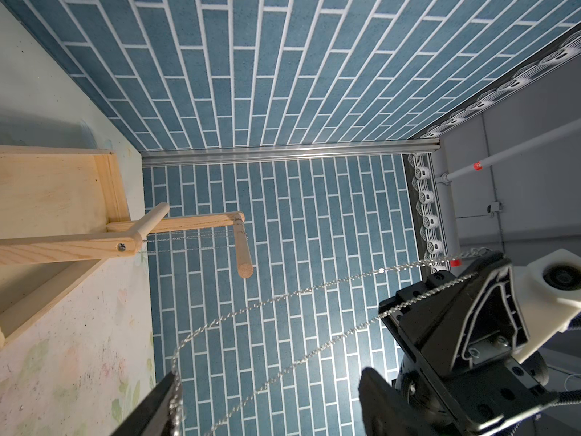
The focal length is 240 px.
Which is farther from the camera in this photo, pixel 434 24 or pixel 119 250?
pixel 434 24

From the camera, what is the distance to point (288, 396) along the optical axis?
69.1cm

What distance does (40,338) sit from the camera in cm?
25.1

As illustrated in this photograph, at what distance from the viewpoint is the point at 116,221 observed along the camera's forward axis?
1.413 feet

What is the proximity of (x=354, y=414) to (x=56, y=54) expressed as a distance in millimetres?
1025

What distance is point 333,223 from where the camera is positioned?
0.786m

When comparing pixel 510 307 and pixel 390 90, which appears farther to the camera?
pixel 390 90

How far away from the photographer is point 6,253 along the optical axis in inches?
6.58

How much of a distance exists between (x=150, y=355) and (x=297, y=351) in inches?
15.72

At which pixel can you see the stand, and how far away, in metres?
(43, 189), 0.282 metres

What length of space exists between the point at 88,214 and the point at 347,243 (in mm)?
659

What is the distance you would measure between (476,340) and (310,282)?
58.2cm

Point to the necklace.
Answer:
(177,373)

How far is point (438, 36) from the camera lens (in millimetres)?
446

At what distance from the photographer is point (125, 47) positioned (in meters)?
0.367

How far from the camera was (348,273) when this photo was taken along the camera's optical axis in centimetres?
77.5

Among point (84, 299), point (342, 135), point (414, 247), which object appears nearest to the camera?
point (84, 299)

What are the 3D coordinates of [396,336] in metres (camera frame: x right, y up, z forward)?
(0.093, -0.098, 0.217)

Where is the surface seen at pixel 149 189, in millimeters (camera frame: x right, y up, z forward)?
(-410, 77, 681)
